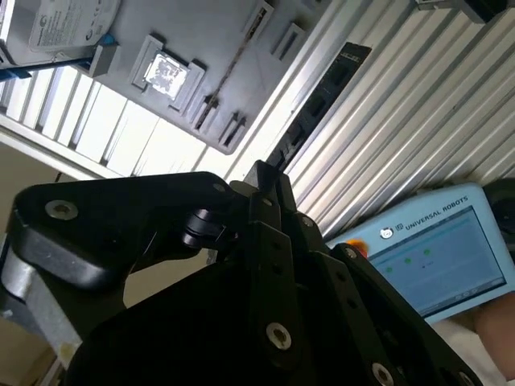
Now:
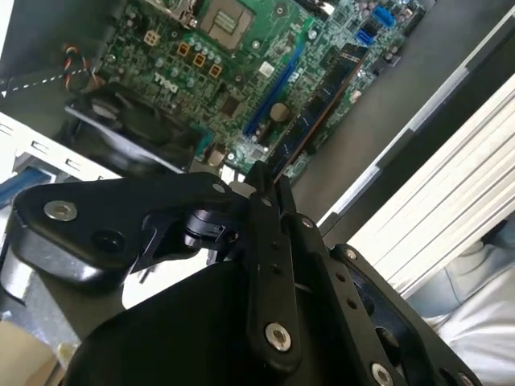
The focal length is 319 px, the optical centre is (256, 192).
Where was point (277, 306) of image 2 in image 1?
on the gripper
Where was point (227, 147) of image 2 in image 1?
out of view
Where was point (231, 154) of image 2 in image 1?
out of view
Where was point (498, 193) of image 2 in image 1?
out of view
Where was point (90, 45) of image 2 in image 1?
out of view
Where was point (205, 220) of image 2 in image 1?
moved
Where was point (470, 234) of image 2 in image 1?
out of view
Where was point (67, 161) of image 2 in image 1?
out of view
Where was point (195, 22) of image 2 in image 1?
out of view
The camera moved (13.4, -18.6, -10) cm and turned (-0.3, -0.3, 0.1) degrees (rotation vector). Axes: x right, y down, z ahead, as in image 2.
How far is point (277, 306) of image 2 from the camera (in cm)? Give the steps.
In image 1: it moves with the camera, so can't triangulate
Depth by eye ≈ 7.0 cm
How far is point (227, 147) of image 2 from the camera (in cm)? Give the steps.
In image 1: out of view, so can't triangulate
Depth by eye ≈ 37.2 cm
